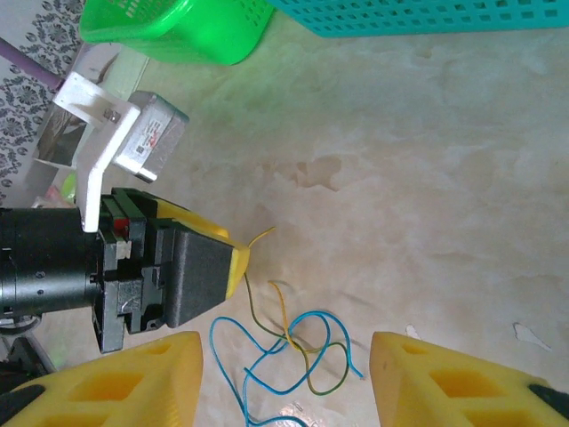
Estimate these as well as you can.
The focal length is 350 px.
**Question:** Is the teal basket at (332, 18) misaligned with the gripper's forward direction by a distance of more than 4 cm?
**Answer:** Yep

**Question:** Horizontally in the image, which side of the gripper is the green basket at (218, 31) on?
**Answer:** left

**Question:** up or down in the image to move the gripper toward the green basket at (218, 31)?
**Answer:** up

